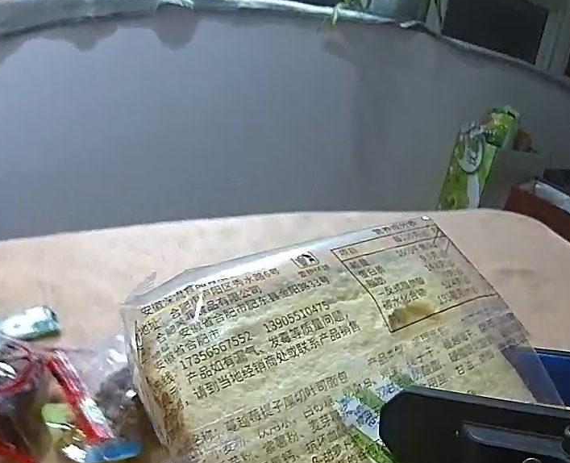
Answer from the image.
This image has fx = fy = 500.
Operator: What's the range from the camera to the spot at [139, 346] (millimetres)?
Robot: Maybe 109 mm.
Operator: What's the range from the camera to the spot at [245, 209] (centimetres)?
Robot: 88.9 cm or so.
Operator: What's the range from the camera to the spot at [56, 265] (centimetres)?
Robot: Maybe 31.7 cm.
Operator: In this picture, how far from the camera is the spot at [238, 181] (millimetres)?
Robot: Estimated at 862 mm.
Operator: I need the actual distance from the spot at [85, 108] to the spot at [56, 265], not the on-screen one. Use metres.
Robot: 0.460 m or so.
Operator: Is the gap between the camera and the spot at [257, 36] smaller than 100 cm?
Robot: yes
